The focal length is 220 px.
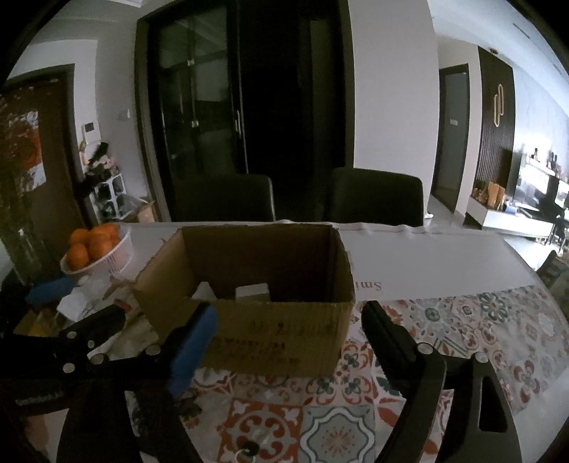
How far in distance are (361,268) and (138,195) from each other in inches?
73.48

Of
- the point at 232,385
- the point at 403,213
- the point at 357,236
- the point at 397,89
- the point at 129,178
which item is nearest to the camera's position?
the point at 232,385

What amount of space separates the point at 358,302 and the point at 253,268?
191mm

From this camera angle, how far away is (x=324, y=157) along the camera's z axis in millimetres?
1457

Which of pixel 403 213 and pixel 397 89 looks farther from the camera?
pixel 397 89

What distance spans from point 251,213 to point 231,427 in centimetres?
58.5

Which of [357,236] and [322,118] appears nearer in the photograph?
[357,236]

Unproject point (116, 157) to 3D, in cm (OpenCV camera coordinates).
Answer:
(-147.0, -75.1, 135.0)

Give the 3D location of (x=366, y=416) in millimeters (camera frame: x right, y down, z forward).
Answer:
(97, 210, 196)

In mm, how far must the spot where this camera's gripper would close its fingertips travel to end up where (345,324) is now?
84

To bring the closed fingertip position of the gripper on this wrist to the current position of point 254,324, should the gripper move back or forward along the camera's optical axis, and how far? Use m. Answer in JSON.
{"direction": "forward", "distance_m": 0.060}

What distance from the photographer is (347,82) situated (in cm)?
98.5

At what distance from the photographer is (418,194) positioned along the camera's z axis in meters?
0.687

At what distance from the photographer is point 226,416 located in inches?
8.05

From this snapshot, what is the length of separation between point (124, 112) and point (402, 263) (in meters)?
2.028

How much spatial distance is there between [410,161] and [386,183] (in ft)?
2.448

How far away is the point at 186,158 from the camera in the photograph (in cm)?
146.6

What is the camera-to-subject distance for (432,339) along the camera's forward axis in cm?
27.5

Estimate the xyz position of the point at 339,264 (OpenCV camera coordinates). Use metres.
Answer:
(0.060, 0.022, 0.245)

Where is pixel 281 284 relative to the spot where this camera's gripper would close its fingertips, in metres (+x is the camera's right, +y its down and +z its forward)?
(-0.010, 0.025, 0.218)

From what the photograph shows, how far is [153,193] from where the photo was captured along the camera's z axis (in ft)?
4.994

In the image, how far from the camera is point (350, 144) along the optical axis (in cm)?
119.7

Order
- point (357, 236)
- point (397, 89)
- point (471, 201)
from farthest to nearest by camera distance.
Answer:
point (471, 201)
point (397, 89)
point (357, 236)

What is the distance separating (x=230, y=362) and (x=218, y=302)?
0.118 metres

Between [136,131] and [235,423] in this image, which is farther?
[136,131]

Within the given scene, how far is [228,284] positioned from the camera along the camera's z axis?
1.166 ft

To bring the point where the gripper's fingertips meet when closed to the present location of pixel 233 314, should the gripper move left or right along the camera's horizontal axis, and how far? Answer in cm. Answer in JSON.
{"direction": "left", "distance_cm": 4.9}
